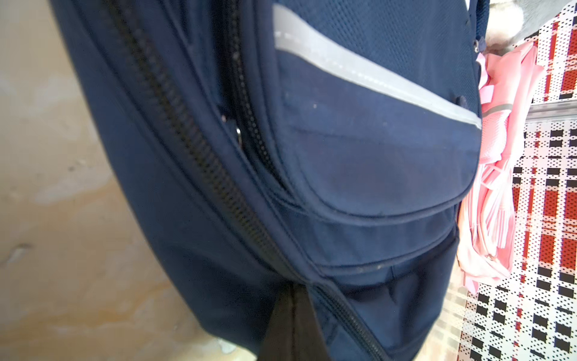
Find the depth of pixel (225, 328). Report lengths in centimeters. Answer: Roughly 8.8 centimeters.
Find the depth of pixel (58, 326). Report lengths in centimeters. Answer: Roughly 6.3 centimeters.
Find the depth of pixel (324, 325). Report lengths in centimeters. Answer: Roughly 9.4 centimeters.
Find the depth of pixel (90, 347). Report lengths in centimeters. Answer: Roughly 6.8 centimeters.
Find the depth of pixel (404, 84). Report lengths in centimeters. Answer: Roughly 9.2 centimeters.
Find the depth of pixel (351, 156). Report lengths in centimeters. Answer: Roughly 7.4 centimeters.
